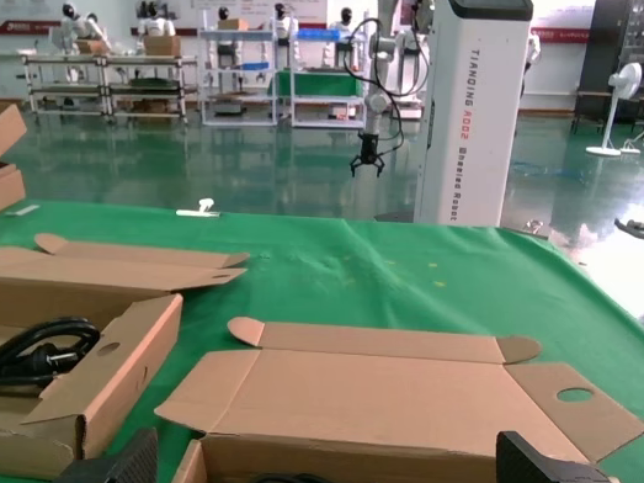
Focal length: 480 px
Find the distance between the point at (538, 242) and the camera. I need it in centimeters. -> It's about 80.4 centimeters away.
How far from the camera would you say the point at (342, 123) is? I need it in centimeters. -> The depth is 501.7 centimeters.
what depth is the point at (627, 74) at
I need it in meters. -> About 4.641 meters from the camera.
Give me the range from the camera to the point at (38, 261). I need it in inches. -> Its depth is about 23.2 inches.
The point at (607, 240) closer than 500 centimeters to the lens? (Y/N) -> Y
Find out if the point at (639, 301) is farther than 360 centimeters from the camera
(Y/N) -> N
